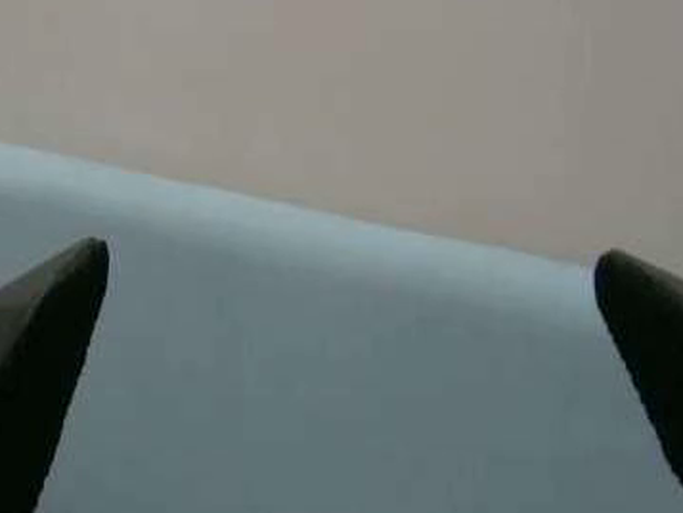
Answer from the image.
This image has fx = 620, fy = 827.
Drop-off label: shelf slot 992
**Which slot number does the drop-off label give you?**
The drop-off label gives slot 992.

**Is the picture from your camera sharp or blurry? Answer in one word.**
Blurry

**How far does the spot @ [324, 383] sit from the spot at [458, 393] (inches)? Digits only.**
5.8

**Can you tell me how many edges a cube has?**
A cube has twelve edges.

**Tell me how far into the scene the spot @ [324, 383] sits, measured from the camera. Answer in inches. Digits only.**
27.2

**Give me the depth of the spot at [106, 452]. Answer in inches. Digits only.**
31.1

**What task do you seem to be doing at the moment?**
No clear task is visible, as my gripper is open with nothing held between its fingers.

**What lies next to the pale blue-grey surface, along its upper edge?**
A plain beige-grey surface lies next to it, along its upper edge.

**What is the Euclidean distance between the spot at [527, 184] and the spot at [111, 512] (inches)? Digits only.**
24.0

